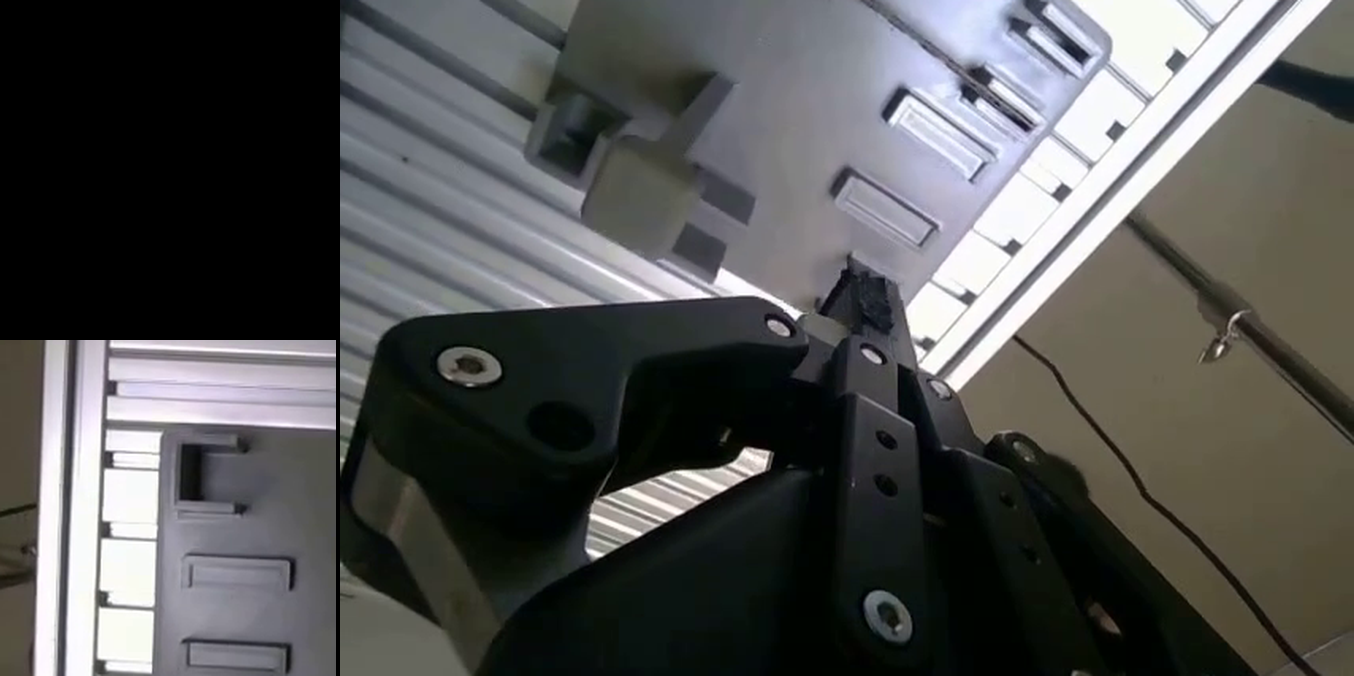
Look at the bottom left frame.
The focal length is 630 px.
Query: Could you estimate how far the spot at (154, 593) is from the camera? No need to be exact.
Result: approximately 36 cm
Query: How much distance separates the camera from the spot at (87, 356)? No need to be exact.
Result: approximately 37 cm
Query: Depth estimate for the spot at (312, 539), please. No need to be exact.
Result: approximately 34 cm
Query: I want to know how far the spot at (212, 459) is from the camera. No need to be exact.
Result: approximately 35 cm
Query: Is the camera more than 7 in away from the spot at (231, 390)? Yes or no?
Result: yes
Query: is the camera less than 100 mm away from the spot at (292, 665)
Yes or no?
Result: no
